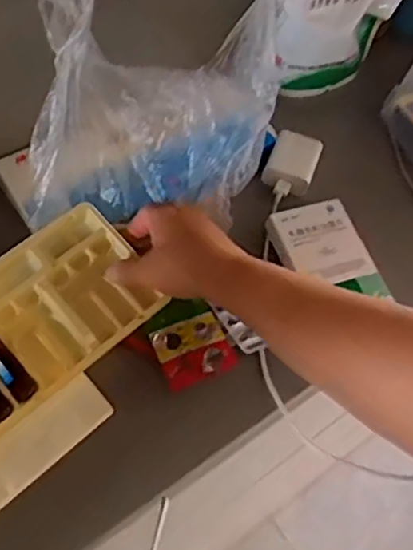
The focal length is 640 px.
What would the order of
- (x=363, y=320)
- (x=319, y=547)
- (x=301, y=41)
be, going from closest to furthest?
(x=363, y=320)
(x=301, y=41)
(x=319, y=547)

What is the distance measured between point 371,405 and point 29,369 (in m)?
0.246

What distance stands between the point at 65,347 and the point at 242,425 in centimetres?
14.9

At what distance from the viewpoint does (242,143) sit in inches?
20.36

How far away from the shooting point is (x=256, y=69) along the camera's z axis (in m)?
0.512

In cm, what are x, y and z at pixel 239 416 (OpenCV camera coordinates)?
(2.4, 10.6, 50.9)

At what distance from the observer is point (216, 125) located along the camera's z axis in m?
0.520

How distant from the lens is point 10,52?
502mm

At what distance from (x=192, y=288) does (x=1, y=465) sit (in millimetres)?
181

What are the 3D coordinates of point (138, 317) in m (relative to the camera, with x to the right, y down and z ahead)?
(-0.056, 0.033, 0.519)

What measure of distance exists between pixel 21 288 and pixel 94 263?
6.3 centimetres

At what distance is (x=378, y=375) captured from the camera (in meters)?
0.406

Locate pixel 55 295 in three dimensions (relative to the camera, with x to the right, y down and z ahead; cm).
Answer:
(-12.0, 1.5, 50.4)

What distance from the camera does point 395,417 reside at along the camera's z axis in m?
0.402

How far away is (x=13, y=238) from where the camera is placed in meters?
0.573

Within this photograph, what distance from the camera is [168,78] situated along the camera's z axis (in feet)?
1.697

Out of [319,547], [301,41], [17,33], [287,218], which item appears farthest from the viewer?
[319,547]

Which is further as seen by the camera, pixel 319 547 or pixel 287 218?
pixel 319 547

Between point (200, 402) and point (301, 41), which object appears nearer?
point (200, 402)

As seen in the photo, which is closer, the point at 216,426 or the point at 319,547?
the point at 216,426

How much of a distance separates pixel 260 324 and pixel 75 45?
25.2 centimetres

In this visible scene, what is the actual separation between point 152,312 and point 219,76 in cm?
20.0

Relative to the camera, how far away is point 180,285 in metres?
0.463
